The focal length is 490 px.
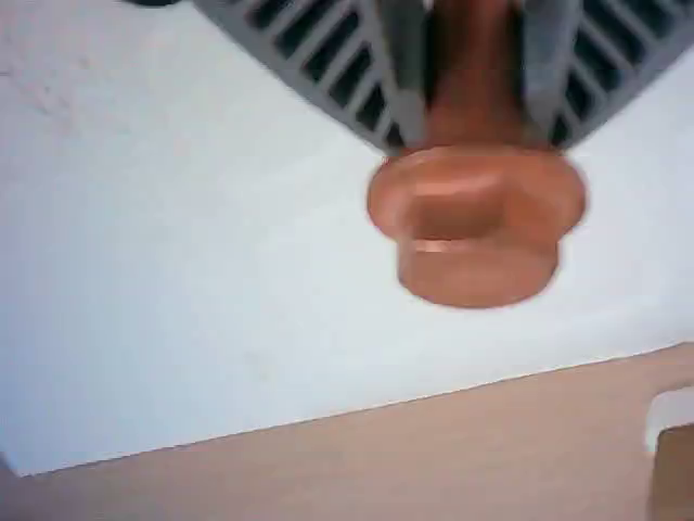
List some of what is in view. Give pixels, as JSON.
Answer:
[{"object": "copper bolt", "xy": [474, 223]}]

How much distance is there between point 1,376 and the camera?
24.5 centimetres
